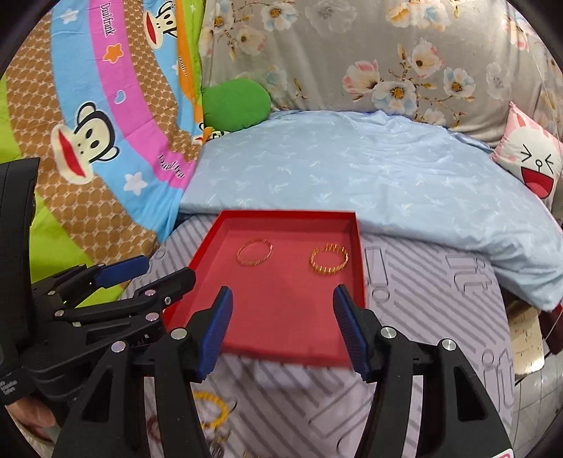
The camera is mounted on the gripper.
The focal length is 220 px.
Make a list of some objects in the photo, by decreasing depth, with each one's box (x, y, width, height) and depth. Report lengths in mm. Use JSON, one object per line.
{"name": "green cushion", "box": [202, 78, 69, 54], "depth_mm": 841}
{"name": "light blue blanket", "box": [181, 111, 382, 199], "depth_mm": 455}
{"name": "gold bracelet", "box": [310, 243, 39, 32], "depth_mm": 355}
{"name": "red tray", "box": [164, 210, 201, 157], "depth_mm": 281}
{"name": "gold bracelet", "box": [193, 391, 37, 39], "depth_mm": 176}

